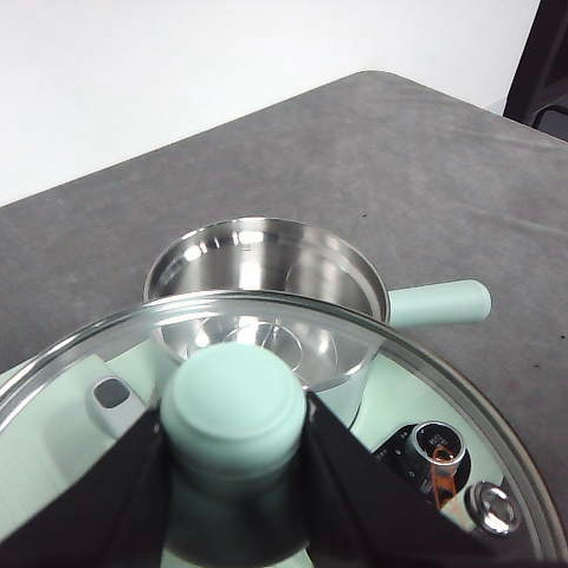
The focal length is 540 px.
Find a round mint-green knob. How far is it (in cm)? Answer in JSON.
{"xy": [232, 408], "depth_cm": 10.3}
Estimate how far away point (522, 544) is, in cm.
13.0
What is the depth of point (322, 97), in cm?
87.5
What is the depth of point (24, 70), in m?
0.577
